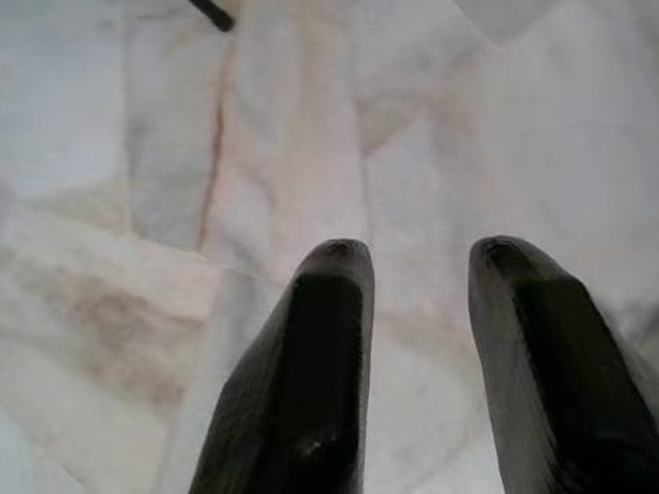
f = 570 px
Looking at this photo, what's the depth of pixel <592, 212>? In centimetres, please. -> 63.8 centimetres, roughly.
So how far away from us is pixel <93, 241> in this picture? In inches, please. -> Somewhere near 31.9 inches.
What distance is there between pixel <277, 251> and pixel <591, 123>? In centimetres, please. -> It comes to 41.4 centimetres.
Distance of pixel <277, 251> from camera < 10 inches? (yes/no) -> No.
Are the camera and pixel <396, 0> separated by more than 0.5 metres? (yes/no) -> Yes.
